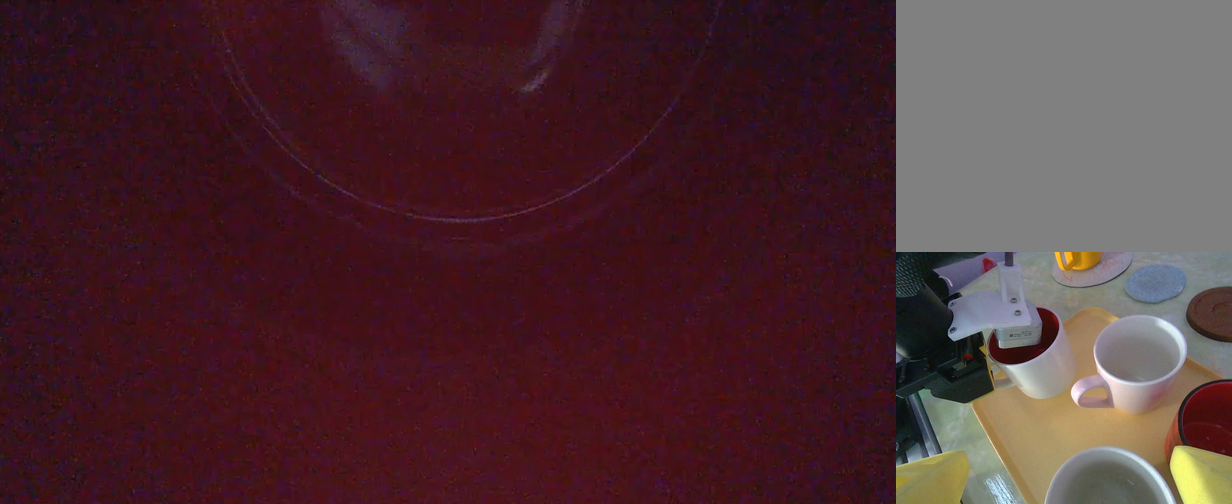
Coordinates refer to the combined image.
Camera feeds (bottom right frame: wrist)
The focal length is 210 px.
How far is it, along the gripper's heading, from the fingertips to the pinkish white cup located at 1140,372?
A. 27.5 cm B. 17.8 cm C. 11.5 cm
B.

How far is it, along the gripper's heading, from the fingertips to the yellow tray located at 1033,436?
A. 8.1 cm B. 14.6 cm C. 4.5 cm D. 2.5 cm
B.

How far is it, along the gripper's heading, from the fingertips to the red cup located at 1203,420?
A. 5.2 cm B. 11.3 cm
B.

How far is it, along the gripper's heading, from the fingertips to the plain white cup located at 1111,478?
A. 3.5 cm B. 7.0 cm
B.

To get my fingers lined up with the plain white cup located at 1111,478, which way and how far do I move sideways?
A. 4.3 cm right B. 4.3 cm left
A.

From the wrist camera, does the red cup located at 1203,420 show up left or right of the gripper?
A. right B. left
A.

